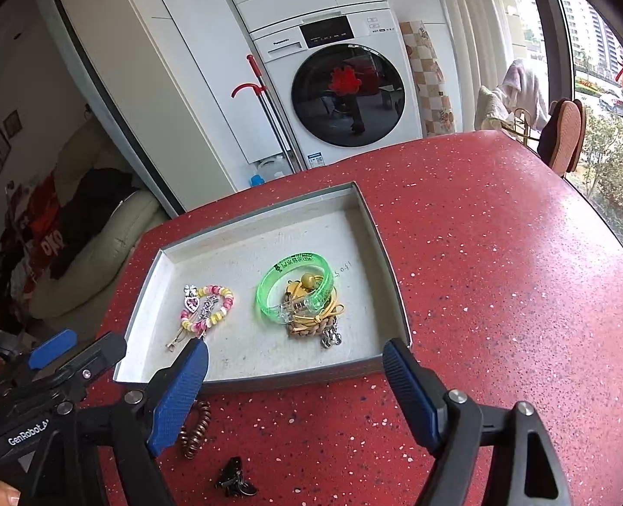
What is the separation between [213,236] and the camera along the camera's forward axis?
34.3cm

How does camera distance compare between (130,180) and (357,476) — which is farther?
(130,180)

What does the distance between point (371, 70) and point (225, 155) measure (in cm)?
71.7

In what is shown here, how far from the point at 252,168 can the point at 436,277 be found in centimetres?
121.0

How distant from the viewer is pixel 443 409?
0.211ft

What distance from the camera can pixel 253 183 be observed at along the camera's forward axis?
118.6 cm

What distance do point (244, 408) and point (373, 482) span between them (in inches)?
4.78

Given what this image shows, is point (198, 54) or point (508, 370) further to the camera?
point (198, 54)

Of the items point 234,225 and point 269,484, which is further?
point 234,225

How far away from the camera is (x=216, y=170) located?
940mm

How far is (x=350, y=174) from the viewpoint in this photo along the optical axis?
1.275 ft

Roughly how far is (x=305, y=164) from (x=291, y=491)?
125.0 centimetres

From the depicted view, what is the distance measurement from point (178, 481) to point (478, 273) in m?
0.332

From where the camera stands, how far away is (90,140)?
1.006 metres

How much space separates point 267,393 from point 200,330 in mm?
99

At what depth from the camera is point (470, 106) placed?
2.848ft

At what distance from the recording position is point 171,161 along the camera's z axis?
89.1 centimetres

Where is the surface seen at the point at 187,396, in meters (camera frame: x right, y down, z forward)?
(-0.046, 0.054, 0.082)

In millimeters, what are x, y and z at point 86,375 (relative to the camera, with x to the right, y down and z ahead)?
(-120, 63, 92)

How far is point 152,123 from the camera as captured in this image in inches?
30.15

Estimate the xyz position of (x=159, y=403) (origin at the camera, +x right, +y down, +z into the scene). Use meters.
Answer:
(-0.048, 0.047, 0.064)

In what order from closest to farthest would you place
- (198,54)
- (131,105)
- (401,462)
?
(401,462), (131,105), (198,54)

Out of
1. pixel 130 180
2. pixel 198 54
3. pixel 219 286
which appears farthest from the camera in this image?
pixel 130 180
